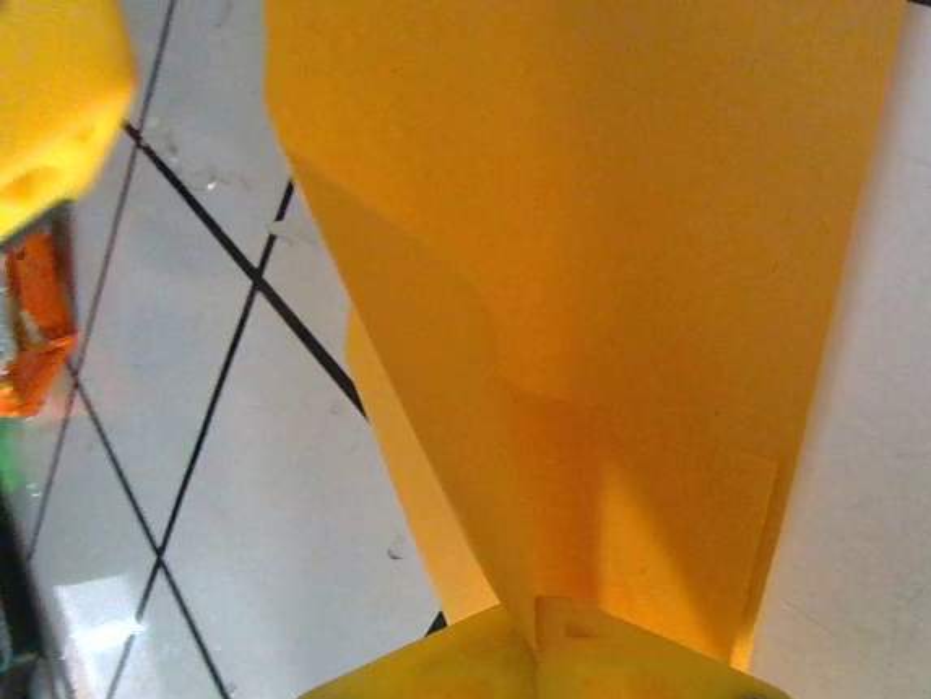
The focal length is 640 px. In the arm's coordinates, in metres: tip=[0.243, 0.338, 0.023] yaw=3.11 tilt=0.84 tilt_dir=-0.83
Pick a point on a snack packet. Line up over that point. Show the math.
Snack packet: pixel (33, 325)
Going straight down, the gripper lands at: (581, 616)
Error right in the image ≈ -0.240 m
Error up in the image ≈ 0.081 m
Image right, in the arm's axes = (cos(yaw), sin(yaw)) = (cos(3.11), sin(3.11)) = (-1.000, 0.032)
Image up, in the arm's axes = (-sin(yaw), cos(yaw)) = (-0.032, -1.000)
Move = error right × image right + error up × image up = -0.240 × (-1.000, 0.032) + 0.081 × (-0.032, -1.000) = (0.237, -0.089) m
New position = tip + move = (0.243, 0.338) + (0.237, -0.089) = (0.480, 0.249) m
Length of the move = √(0.237² + (-0.089)²) = 0.253 m
Already lined up (within 0.02 m)? 0.253 ≥ 0.02, so no
